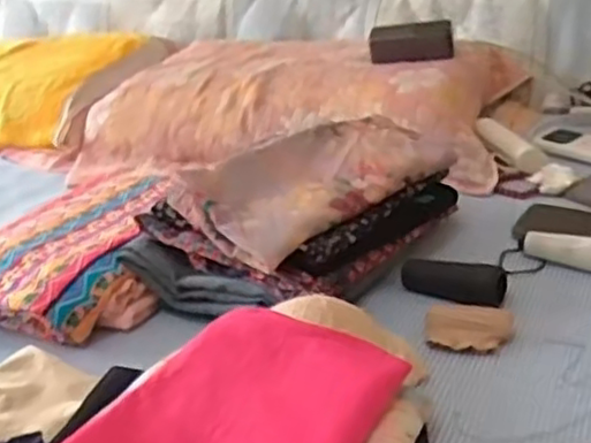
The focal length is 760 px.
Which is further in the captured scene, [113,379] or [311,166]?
[311,166]

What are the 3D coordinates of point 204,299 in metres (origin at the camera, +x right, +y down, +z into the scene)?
(-0.090, 0.078, 0.766)

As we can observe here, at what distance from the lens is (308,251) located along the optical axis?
722 mm

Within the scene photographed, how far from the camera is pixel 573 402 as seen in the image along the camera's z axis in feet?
1.999

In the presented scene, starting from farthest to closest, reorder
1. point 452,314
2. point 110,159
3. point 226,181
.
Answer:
point 110,159 > point 226,181 > point 452,314

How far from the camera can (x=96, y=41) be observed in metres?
1.423

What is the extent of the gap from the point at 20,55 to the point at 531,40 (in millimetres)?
959

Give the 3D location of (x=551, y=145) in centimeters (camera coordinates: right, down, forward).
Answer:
(36.0, -10.7, 105.1)

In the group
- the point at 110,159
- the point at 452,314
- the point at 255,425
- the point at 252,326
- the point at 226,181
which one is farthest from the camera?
the point at 110,159

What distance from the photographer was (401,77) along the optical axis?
1102mm

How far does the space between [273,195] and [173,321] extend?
0.541ft

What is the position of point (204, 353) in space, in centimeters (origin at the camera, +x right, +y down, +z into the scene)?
(-6.9, 10.2, 58.9)

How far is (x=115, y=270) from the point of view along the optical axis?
0.775 metres

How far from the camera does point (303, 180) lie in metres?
0.807

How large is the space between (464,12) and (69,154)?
71.0 cm

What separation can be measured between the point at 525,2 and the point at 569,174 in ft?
1.339

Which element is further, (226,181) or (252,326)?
(226,181)

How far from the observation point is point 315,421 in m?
0.542

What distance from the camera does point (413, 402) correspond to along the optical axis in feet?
1.873

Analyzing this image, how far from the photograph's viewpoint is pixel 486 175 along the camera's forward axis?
100.7 centimetres

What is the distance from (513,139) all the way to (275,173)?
1.323ft

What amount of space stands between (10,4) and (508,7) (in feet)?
3.704
